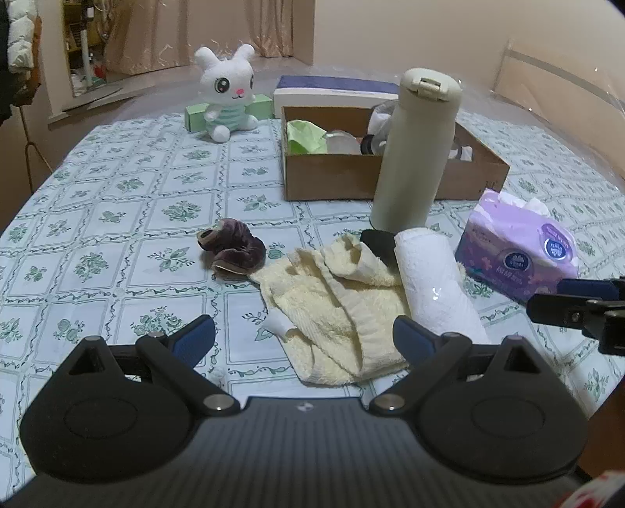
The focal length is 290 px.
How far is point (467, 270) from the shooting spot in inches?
10.88

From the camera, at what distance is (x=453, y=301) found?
0.190 m

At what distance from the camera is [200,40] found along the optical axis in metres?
1.549

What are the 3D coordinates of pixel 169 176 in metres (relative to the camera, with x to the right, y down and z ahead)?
(-0.206, -0.108, 0.403)

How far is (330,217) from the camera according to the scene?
34.4cm

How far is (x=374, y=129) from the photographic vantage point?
0.400m

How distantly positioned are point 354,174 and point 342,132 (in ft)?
0.512

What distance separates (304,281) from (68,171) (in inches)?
20.75

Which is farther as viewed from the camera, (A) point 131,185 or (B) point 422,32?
(B) point 422,32

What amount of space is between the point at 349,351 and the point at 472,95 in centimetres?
140.3

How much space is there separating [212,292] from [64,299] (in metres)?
0.171

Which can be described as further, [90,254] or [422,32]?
[422,32]

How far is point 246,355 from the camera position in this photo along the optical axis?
0.678 ft

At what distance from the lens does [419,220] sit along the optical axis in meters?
0.305

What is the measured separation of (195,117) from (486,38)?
177.6cm

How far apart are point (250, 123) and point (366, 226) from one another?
1.177 feet

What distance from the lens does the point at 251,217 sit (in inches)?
13.16

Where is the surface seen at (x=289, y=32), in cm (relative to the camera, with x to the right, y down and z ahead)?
(-10.1, -145.8, 158.4)

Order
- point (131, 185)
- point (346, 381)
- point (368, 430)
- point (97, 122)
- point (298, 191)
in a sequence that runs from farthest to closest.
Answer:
point (97, 122) → point (131, 185) → point (298, 191) → point (346, 381) → point (368, 430)

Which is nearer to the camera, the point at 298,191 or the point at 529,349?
the point at 529,349

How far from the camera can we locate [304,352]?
0.211 meters

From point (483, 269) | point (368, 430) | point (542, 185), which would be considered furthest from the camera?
point (542, 185)

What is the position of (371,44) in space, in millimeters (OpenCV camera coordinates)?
(338, -1027, 1184)
